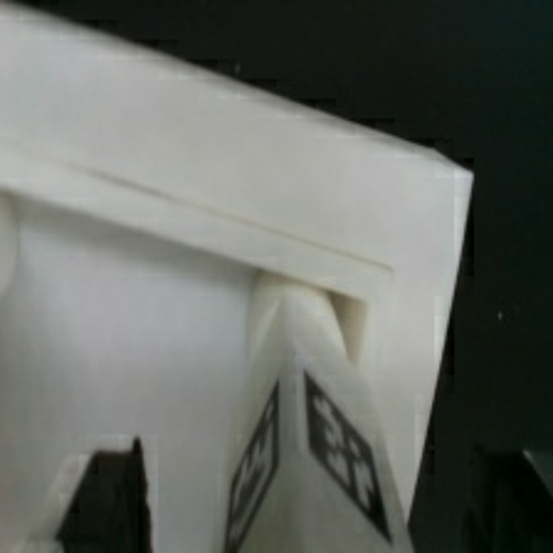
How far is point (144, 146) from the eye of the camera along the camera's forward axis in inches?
4.38

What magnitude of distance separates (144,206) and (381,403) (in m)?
0.083

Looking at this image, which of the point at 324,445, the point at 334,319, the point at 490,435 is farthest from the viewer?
the point at 490,435

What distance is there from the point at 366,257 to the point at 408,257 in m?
0.013

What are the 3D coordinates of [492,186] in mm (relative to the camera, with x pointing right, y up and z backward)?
(81, 19, -151)

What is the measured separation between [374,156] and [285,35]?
0.140 ft

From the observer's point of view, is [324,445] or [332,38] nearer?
[324,445]

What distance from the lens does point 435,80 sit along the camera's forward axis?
0.142m

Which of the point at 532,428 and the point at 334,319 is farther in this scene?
the point at 532,428

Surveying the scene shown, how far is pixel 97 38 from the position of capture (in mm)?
109

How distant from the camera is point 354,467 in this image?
78 millimetres

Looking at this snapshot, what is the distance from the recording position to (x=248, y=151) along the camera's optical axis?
0.113 meters

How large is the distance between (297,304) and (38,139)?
0.259 feet

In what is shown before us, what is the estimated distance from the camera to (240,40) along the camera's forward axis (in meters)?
0.135

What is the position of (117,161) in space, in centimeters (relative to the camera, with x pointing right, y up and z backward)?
(-4.6, 1.8, -11.1)

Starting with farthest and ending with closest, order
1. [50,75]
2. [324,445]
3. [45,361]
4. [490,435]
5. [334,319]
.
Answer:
[490,435] > [45,361] > [334,319] > [50,75] > [324,445]

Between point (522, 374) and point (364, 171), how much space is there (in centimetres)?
10.1

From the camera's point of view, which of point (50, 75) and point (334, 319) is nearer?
point (50, 75)

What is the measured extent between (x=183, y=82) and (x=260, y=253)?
35 millimetres

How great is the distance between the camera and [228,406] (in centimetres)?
15.8

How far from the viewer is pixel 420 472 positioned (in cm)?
17.1

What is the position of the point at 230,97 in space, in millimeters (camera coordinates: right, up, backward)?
(-14, 28, -110)

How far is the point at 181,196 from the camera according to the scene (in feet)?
0.375
